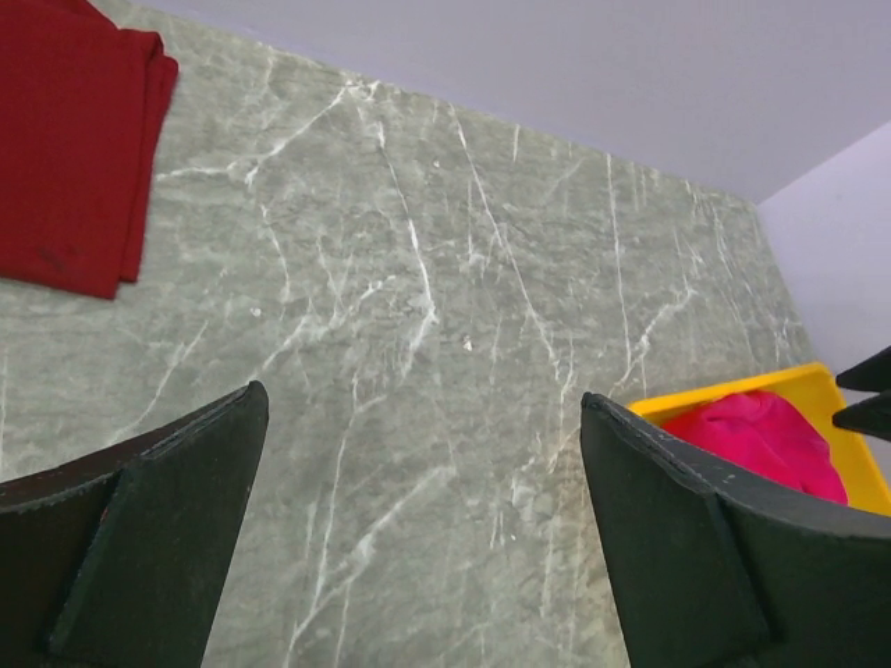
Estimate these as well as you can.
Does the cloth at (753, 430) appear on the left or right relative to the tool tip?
right

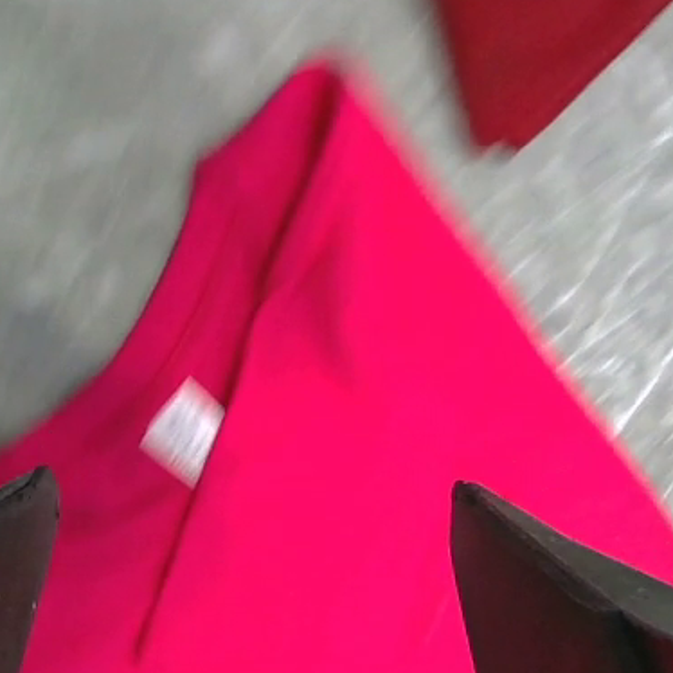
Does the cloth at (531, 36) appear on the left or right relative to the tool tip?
right

